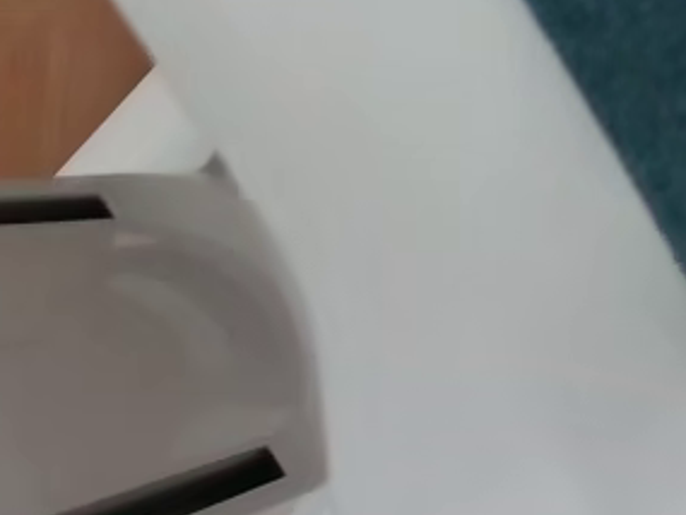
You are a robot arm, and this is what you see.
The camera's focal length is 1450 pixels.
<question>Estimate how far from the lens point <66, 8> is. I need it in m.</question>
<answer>1.271 meters</answer>
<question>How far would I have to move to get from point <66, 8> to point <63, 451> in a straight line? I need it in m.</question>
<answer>0.764 meters</answer>
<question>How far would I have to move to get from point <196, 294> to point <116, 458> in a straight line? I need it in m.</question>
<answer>0.145 meters</answer>
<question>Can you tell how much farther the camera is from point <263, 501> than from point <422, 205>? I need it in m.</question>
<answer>0.412 meters</answer>
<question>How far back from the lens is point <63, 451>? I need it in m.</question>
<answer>0.577 meters</answer>
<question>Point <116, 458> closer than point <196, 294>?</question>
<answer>yes</answer>
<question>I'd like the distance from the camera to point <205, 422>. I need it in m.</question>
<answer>0.661 meters</answer>
